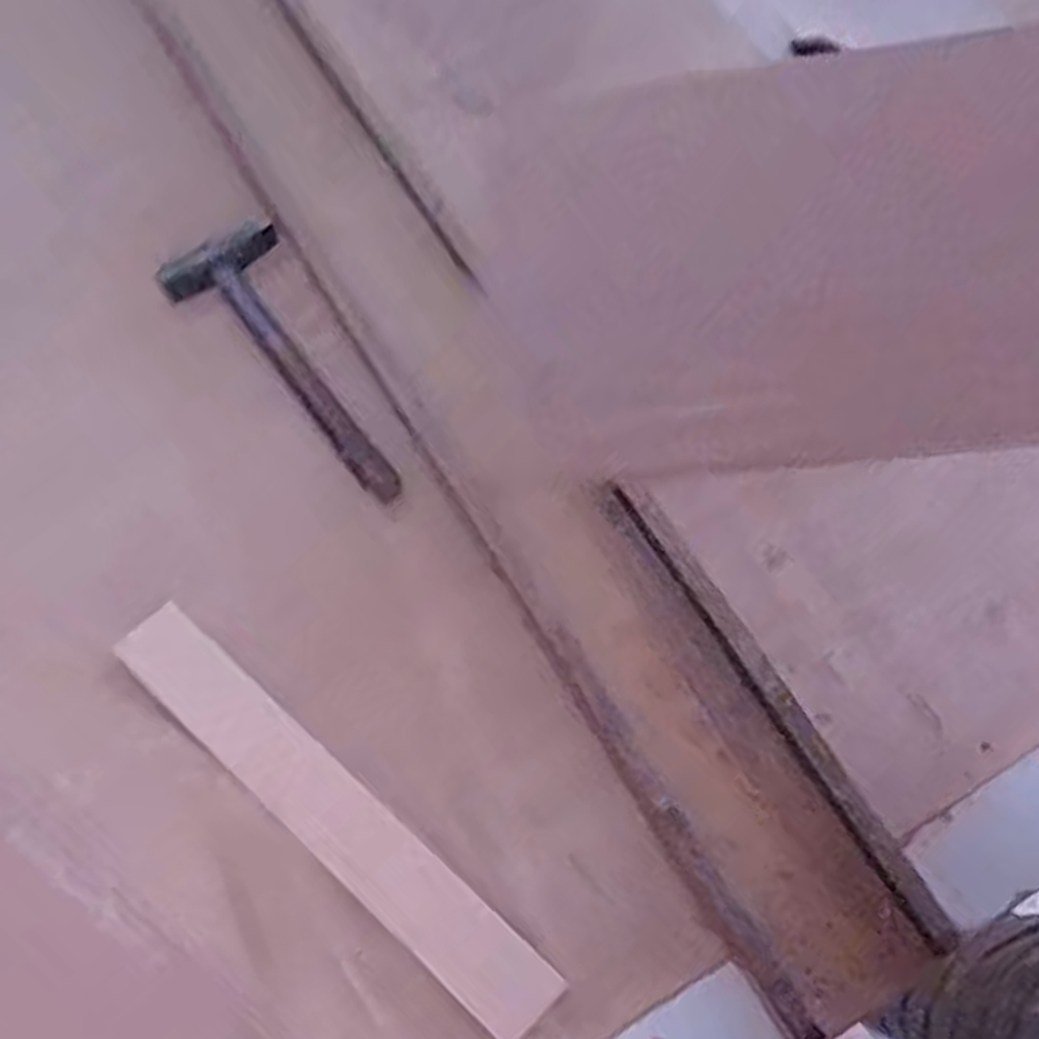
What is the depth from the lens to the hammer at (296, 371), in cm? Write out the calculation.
Edges: (241, 226), (383, 504)
Physical size parallel to the image plane ≈ 24.2 cm
Size in the image = √((383 - 241)² + (504 - 226)²) = 312 px
Focal length ≈ 1030 px
Distance = focal length × physical size / size in the image = 1030 × 24.2 / 312 = 79.9 cm
